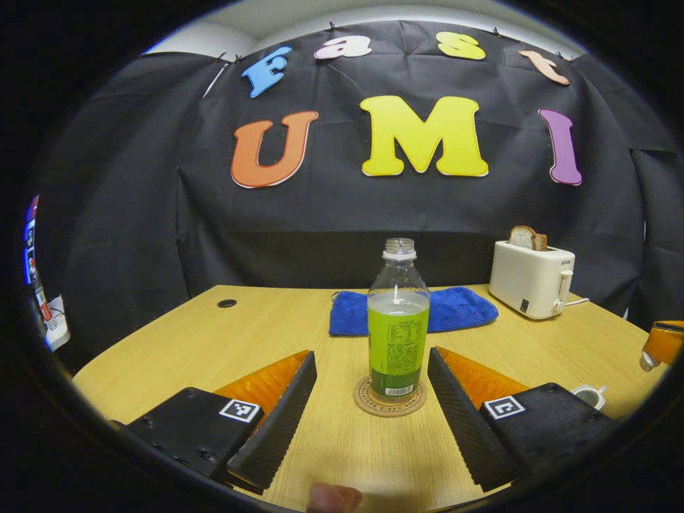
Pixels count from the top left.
(1) Measure how far pixel (463, 226) and pixel (463, 184) are from each other.
Options: 121 mm | 71 mm
Solution: 121 mm
(2) Measure how far pixel (454, 161) and pixel (400, 405) are from each other.
Options: 217 mm | 356 mm | 583 mm | 133 mm
Solution: 583 mm
(3) Measure how far pixel (319, 317) and pixel (479, 169) are from each other.
Options: 336 mm | 554 mm
Solution: 554 mm
